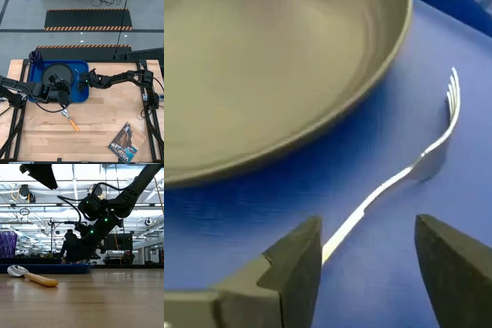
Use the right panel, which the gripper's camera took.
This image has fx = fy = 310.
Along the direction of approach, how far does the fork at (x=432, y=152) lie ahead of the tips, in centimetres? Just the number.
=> 6
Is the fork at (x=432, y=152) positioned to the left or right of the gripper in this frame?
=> right
